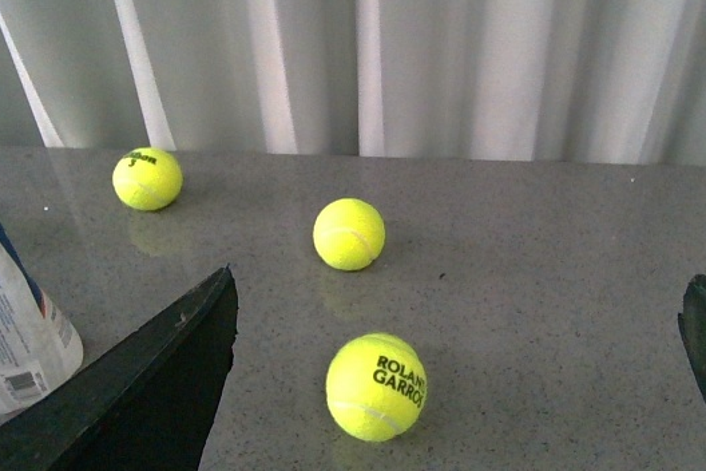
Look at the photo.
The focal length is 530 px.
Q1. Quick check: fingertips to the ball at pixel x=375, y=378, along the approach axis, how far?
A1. 0.146 m.

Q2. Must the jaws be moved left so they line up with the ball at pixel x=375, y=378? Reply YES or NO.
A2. YES.

